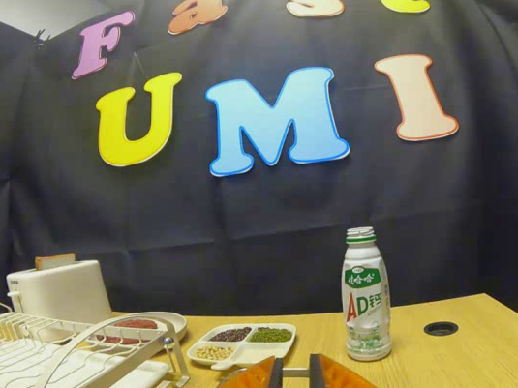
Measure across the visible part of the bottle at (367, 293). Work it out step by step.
Physical size ≈ 6.0 cm
Edges: (341, 296), (389, 292)
Size in the image = √((389 - 341)² + (296 - 292)²) = 48 px
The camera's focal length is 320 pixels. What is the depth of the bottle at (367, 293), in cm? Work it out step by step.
Distance from the camera = focal length × physical size / size in the image = 320 × 6.0 / 48 = 40.0 cm
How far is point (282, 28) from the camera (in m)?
0.73
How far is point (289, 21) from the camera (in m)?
0.72
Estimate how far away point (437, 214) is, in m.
0.69
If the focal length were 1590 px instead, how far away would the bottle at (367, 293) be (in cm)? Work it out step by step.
Distance from the camera = focal length × physical size / size in the image = 1590 × 6.0 / 48 = 198.8 cm
